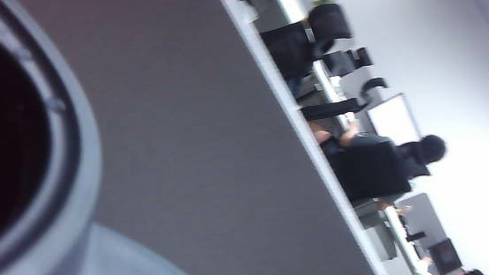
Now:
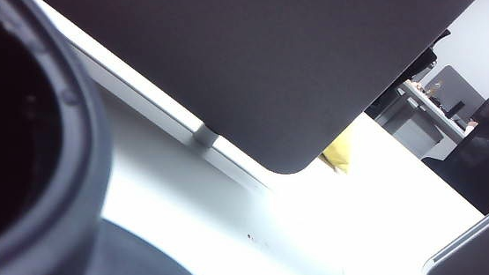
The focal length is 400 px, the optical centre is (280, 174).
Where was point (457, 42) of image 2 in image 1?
[440, 176]
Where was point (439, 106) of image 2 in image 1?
[404, 226]
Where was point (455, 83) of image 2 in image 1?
[426, 211]
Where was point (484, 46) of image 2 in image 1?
[461, 189]
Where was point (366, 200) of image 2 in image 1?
out of view
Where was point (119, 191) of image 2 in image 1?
out of view
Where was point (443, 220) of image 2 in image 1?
out of view
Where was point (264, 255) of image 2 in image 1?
out of view
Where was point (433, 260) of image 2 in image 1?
out of view
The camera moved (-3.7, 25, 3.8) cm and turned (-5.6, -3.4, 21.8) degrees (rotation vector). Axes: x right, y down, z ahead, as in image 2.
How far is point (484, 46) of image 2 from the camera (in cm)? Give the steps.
Match in image 1: (461, 189)
Lens distortion: small
Without the rotation = (461, 189) rotated by (5.6, 3.4, -21.8) degrees = (477, 75)
Disparity in y = 75 − 46 = 29 px
Pixels from centre = 75 − 174 = -99 px
Depth = (focal length × move down − pixels from centre × move ahead) ÷ disparity = (400 × 25 − (-99) × 3.8) ÷ 29 = (10000 − (-376.2)) ÷ 29 = 10376.2 ÷ 29 = 357.8 cm
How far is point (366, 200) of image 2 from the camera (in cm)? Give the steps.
Match in image 1: out of view, so can't triangulate
Depth by eye ≈ 66.7 cm
